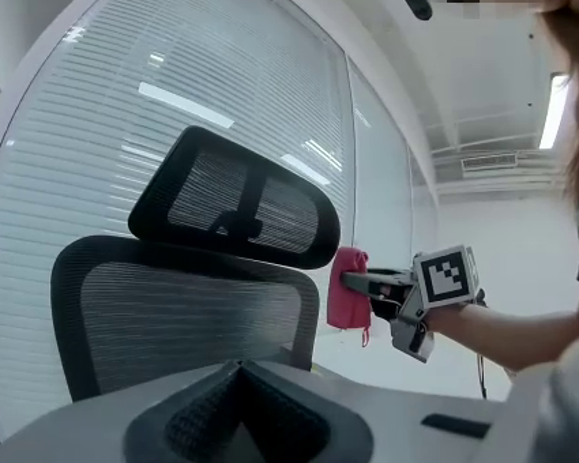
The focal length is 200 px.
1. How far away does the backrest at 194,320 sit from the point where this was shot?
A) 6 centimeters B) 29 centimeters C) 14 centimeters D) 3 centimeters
B) 29 centimeters
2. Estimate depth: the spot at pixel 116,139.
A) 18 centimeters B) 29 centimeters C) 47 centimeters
B) 29 centimeters
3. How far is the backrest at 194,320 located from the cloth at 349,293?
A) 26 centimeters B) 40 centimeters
A) 26 centimeters
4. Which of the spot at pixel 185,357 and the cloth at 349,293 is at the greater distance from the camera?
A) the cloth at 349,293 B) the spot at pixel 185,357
A) the cloth at 349,293
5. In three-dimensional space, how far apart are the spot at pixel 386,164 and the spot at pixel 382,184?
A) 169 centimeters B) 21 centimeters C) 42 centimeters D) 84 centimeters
B) 21 centimeters
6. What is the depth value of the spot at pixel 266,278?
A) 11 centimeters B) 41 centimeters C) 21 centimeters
B) 41 centimeters
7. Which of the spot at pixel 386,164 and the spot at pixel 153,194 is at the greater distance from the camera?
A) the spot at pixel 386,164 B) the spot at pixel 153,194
A) the spot at pixel 386,164
